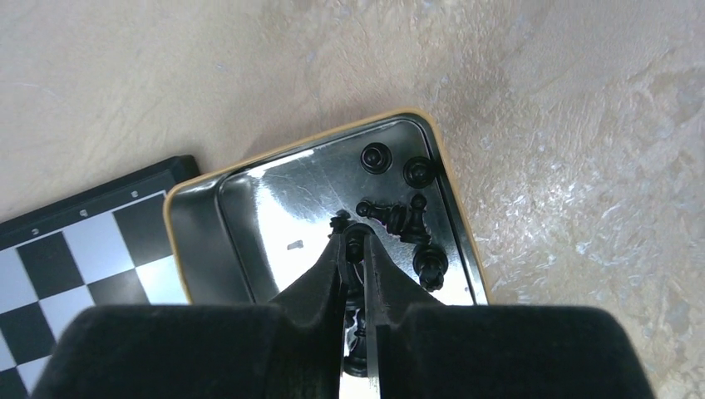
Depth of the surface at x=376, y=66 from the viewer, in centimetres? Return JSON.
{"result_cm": 17.8}
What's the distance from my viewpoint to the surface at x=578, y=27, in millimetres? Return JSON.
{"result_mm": 166}
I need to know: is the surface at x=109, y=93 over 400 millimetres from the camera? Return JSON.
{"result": false}
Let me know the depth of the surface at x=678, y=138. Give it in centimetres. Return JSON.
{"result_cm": 16.8}
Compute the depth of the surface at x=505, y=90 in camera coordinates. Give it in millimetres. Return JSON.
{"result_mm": 173}
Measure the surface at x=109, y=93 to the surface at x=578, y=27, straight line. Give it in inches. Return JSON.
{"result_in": 9.5}
